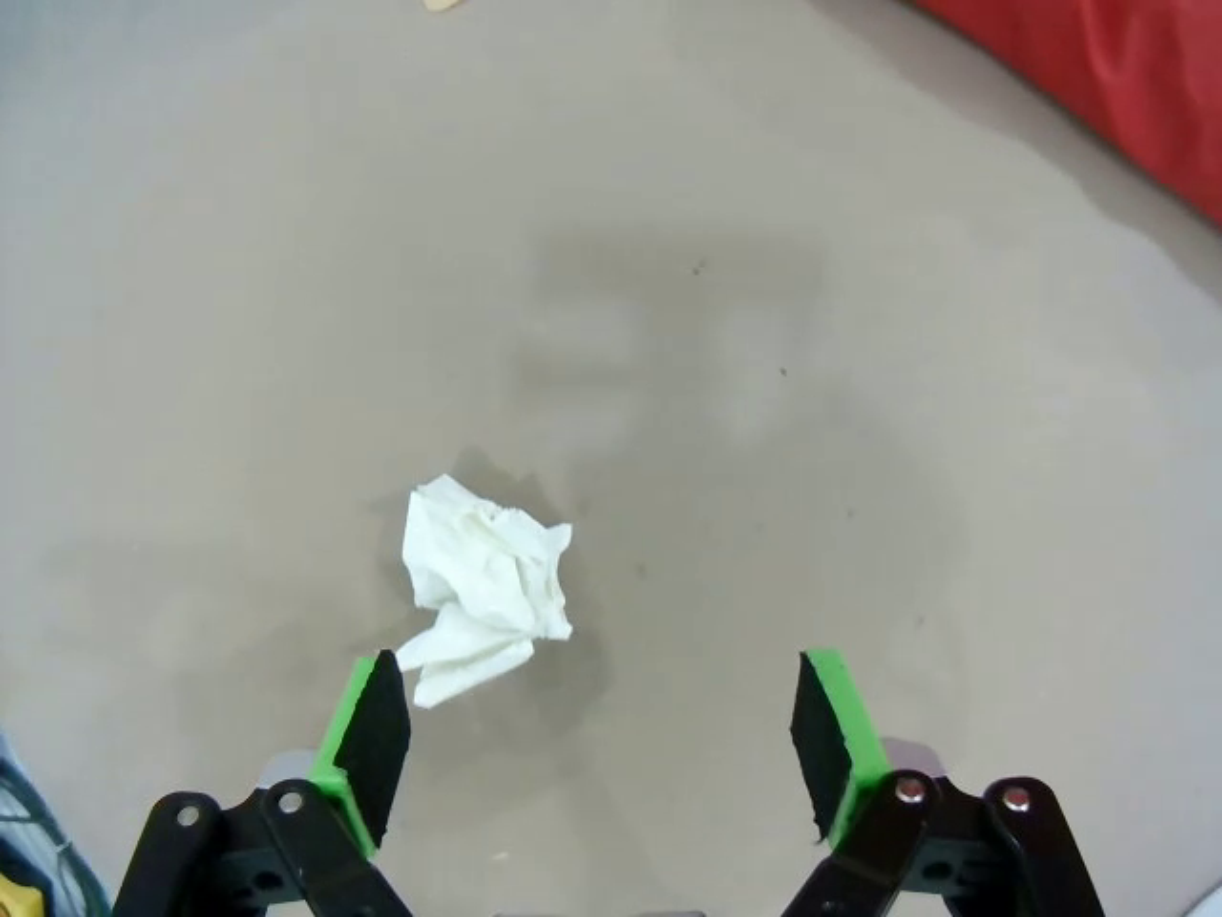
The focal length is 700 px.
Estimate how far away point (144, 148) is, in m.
0.187
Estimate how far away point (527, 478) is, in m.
0.198
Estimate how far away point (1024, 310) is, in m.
0.185
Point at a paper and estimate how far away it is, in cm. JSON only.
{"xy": [482, 562], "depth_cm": 17.8}
